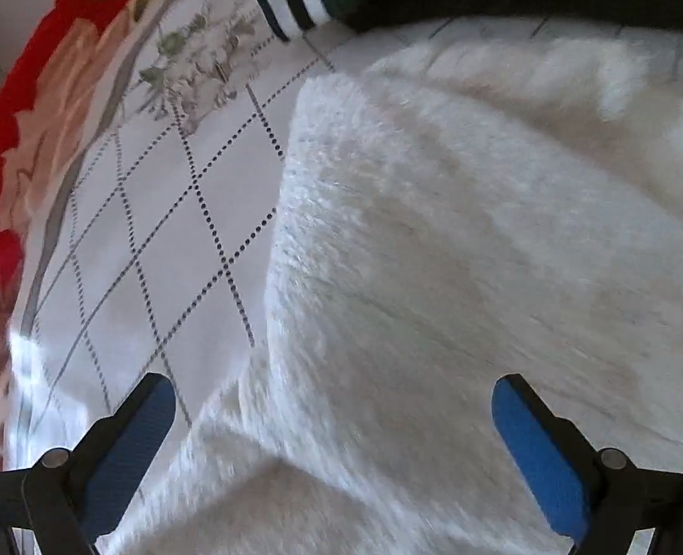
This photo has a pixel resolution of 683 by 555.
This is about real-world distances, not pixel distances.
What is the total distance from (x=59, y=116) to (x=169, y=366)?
34.9cm

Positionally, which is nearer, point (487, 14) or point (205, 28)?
point (487, 14)

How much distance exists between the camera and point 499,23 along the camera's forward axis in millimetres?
214

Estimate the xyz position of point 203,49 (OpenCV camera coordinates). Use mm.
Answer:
(-126, -205, 290)

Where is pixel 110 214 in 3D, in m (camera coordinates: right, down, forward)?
(-0.185, -0.048, 0.267)

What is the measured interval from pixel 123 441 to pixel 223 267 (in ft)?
0.50

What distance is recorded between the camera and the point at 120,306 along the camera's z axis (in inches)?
9.43

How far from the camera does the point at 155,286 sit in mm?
235

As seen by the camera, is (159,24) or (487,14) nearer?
(487,14)

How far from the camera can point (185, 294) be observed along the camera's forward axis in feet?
0.74

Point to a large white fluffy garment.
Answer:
(486, 246)

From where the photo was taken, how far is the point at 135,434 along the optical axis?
0.08 metres

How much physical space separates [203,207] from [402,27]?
18.9 centimetres

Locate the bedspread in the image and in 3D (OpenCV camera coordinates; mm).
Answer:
[152,214], at (-136, -44, 253)

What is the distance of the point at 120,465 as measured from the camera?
0.236ft

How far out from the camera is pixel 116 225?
26.1cm

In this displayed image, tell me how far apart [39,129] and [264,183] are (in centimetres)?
34.9

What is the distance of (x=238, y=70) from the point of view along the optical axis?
26.6cm

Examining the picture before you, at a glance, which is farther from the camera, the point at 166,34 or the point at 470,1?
the point at 166,34
